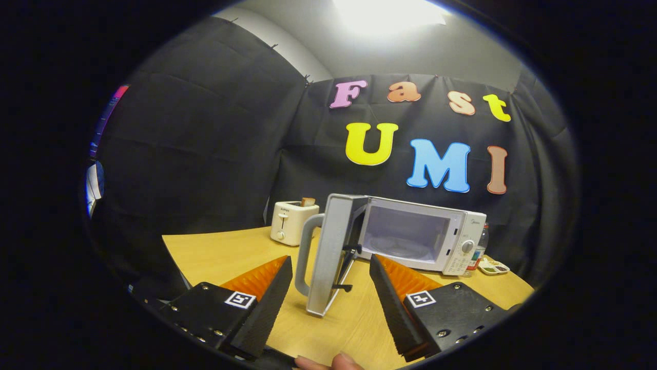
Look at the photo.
Q1. The spot at (433, 187) — depth?
Options: 288.2 centimeters | 34.3 centimeters | 69.7 centimeters | 141.8 centimeters
A1. 69.7 centimeters

Q2. what depth is the spot at (226, 248) at
Options: 59.0 centimeters | 18.5 centimeters | 27.3 centimeters | 40.1 centimeters
A2. 40.1 centimeters

Q3. Which is more close to camera, the spot at (379, 117) or the spot at (340, 206)?
Options: the spot at (379, 117) | the spot at (340, 206)
A3. the spot at (340, 206)

Q4. in the picture how much farther away the spot at (374, 87) is than the spot at (445, 228)
Options: 51.7 centimeters | 26.2 centimeters
A4. 51.7 centimeters

Q5. From where this photo was taken, how far away is the spot at (255, 177)?
Options: 50.8 centimeters | 91.4 centimeters
A5. 91.4 centimeters

Q6. Give me the direct distance from the spot at (226, 248) to the spot at (374, 87).
Options: 86.6 centimeters | 130.6 centimeters
A6. 130.6 centimeters

